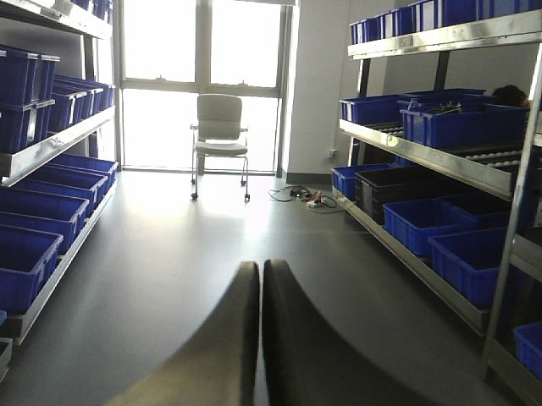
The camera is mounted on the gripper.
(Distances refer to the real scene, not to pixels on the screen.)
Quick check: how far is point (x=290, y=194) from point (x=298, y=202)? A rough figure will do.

About 23 cm.

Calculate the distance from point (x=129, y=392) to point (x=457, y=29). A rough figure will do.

About 201 cm.

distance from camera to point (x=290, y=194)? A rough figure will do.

About 381 cm.

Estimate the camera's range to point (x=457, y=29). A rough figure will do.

About 176 cm.

